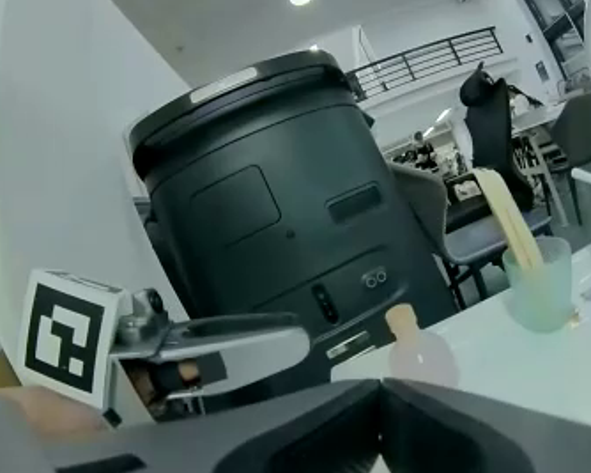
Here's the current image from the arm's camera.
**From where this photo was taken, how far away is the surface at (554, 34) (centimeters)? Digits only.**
256.4

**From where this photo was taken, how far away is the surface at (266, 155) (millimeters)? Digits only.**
516

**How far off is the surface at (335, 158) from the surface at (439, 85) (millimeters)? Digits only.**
5407

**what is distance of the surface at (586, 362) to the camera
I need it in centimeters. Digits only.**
13.3

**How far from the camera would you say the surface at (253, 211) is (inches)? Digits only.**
20.5

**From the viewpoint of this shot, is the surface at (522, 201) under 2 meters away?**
Yep.

